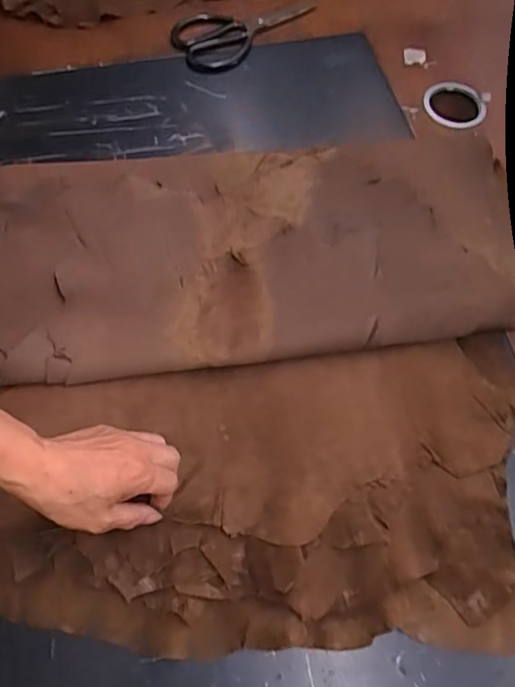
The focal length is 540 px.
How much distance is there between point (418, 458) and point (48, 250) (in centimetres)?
45.0

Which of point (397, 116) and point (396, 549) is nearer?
point (396, 549)

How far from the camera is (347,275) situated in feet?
1.95

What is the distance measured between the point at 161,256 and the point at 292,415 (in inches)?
8.85

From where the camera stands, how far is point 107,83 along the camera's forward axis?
31.20 inches

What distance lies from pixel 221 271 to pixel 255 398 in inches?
5.91

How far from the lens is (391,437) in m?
0.54

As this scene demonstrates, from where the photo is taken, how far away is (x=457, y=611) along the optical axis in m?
0.49

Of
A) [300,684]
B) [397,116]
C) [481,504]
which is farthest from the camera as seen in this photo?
[397,116]

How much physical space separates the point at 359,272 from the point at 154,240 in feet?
0.76

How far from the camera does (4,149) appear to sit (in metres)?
0.73

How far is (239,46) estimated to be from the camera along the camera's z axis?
2.813 feet

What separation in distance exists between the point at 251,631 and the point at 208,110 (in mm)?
670

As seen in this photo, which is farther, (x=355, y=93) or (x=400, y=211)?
(x=355, y=93)

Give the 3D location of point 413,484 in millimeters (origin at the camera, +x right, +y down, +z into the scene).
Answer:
(151, 137, 524)

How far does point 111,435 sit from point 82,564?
0.431 ft

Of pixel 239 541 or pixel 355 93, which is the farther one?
pixel 355 93

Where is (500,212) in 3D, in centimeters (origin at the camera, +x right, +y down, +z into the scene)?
(31.3, -16.8, 69.3)

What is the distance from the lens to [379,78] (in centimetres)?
83.4

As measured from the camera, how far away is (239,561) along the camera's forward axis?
0.49m

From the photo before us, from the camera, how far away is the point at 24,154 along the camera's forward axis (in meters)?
0.72

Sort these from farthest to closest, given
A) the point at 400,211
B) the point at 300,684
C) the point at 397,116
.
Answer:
the point at 397,116
the point at 400,211
the point at 300,684

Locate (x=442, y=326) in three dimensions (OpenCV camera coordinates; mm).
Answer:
(199, -19, 580)
